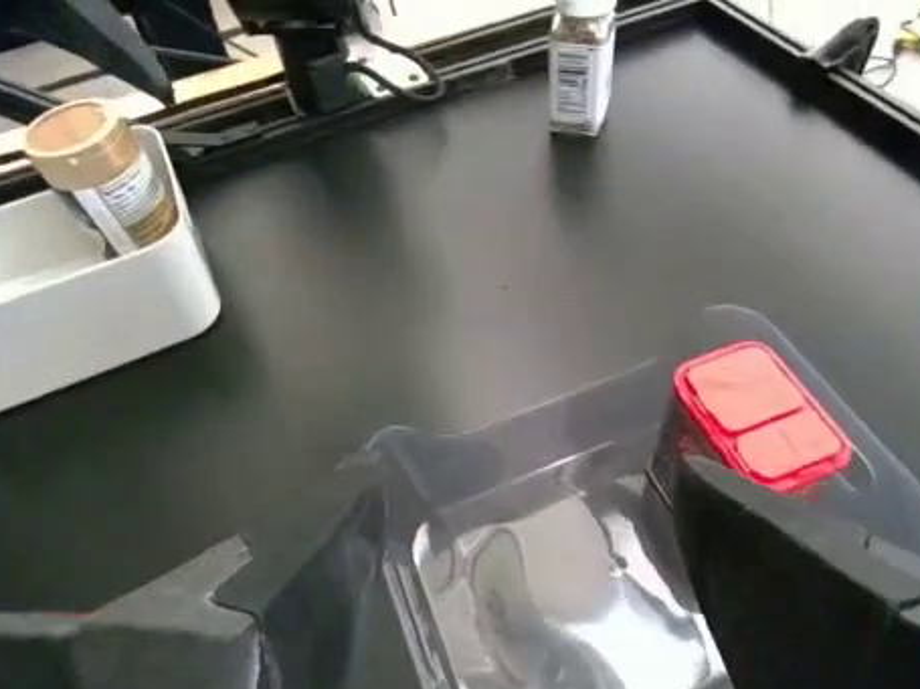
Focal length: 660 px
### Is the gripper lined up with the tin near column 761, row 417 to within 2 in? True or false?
False

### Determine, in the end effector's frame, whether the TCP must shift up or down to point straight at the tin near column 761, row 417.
down

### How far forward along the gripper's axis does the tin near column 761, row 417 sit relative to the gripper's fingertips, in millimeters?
157

